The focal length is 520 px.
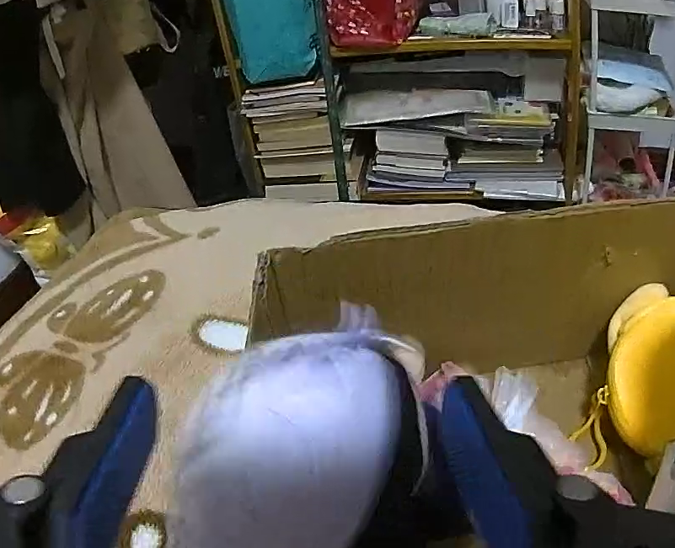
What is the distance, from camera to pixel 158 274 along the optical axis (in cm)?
43.3

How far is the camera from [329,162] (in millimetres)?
1024

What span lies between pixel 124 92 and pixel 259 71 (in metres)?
0.27

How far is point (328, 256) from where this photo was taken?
0.749 ft

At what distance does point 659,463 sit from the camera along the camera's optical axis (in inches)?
8.02

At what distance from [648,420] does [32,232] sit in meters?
1.11

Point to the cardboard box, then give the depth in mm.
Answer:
(476, 274), 239 mm

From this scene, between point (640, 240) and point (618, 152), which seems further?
point (618, 152)

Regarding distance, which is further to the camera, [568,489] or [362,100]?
[362,100]

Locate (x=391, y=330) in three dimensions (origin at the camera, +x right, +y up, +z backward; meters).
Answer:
(0.027, -0.028, -0.259)

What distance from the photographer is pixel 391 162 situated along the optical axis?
3.456 feet

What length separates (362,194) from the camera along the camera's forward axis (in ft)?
3.58

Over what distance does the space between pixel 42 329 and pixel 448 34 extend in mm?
839

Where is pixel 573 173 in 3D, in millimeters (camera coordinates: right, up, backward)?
(481, 197, -964)

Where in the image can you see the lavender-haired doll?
(291,460)

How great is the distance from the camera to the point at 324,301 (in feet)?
0.81

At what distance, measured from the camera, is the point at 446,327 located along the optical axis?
0.26 metres

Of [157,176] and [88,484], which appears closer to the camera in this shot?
[88,484]

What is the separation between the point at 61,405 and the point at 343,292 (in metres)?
0.23
